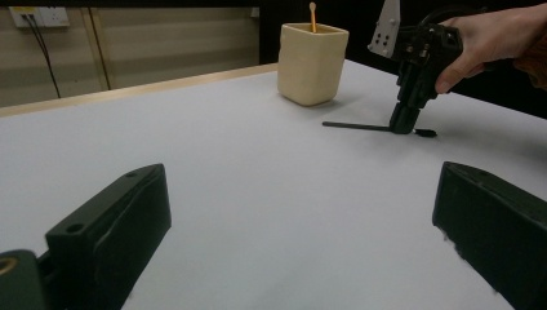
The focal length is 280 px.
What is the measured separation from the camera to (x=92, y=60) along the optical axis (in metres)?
1.262

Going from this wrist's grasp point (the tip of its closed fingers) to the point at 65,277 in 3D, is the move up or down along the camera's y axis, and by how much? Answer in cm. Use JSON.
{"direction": "down", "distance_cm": 1.8}

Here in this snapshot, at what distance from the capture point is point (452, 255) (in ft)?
0.723

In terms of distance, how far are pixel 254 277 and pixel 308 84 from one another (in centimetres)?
30.2

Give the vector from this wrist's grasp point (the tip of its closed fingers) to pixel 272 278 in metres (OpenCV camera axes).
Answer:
(-0.011, 0.078, 0.079)

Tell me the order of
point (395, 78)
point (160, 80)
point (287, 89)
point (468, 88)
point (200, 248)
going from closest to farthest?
point (200, 248), point (287, 89), point (395, 78), point (468, 88), point (160, 80)

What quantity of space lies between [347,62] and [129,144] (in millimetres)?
557

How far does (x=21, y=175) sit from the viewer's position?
25.8 cm

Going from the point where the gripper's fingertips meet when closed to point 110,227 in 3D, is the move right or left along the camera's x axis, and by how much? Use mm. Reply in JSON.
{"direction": "left", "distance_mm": 48}

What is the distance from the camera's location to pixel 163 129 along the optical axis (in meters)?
0.348

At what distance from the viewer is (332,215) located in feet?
0.810

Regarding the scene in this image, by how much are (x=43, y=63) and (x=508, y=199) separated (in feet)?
4.987

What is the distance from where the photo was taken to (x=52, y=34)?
1.121m

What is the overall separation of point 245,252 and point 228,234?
2.2cm

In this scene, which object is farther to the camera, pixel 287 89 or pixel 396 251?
pixel 287 89

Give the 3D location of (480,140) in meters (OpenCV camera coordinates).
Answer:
(0.296, -0.021, 0.394)

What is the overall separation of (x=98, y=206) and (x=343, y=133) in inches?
13.52

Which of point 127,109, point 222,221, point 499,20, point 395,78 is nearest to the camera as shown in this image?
point 222,221

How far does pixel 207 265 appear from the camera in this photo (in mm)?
196

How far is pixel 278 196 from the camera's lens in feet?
0.858

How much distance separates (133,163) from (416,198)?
0.943ft

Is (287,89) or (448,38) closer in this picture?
(448,38)

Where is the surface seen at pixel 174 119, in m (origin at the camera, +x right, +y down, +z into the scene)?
(-0.131, -0.047, 0.372)

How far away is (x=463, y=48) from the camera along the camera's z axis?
0.316 meters

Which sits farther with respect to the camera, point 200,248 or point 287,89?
point 287,89

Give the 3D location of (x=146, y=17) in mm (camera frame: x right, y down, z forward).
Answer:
(-604, -656, 1326)

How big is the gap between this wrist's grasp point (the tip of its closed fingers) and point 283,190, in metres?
0.159
